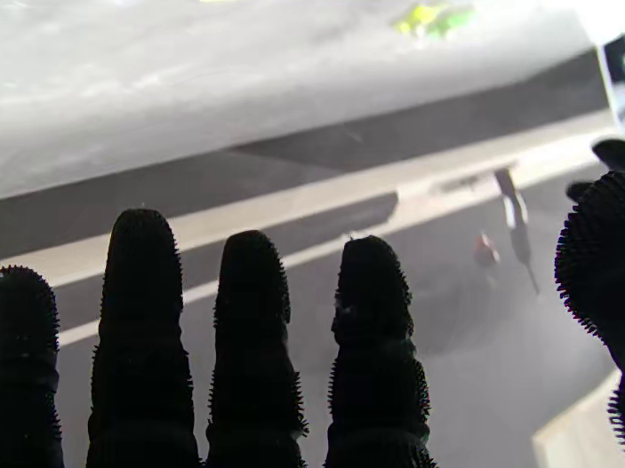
How far does the spot at pixel (440, 368) lie from the point of view of this shot?
1) 77 centimetres 2) 43 centimetres
=> 1
How far does the spot at pixel (118, 189) lie from the point of view of this shot?
1) 25 centimetres 2) 52 centimetres
=> 2
How far does the spot at pixel (491, 233) lie from the point of view of this shot?
1) 90 centimetres 2) 60 centimetres
=> 1
